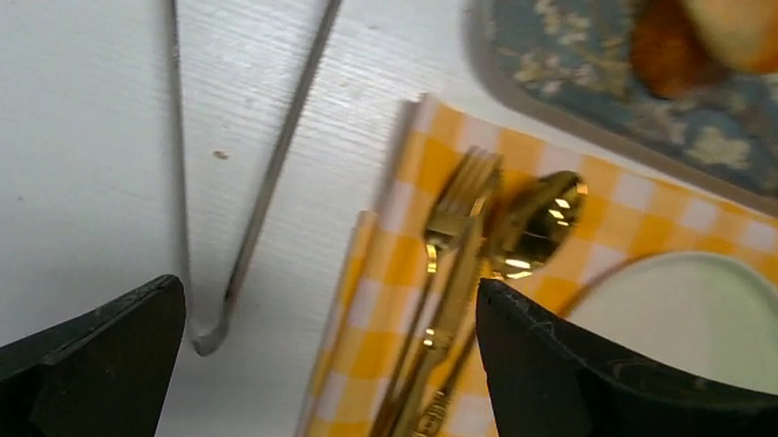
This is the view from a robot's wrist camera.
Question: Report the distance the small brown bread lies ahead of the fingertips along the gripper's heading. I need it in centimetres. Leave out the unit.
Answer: 17.2

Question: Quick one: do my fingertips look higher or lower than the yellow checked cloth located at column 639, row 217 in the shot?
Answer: lower

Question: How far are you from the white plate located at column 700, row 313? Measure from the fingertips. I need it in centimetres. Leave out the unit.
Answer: 29.2

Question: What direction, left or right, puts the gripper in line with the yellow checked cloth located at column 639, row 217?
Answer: right

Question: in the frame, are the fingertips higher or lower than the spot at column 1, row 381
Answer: higher

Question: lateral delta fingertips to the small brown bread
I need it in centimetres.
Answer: right 18.3

